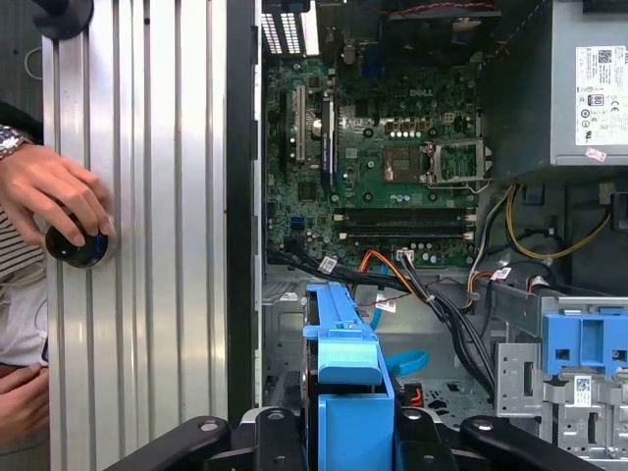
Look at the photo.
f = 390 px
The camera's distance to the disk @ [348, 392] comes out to 11.2cm.
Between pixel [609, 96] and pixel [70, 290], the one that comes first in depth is pixel [609, 96].
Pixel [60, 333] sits 50.2cm from the camera.
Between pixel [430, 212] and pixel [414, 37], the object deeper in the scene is pixel [430, 212].
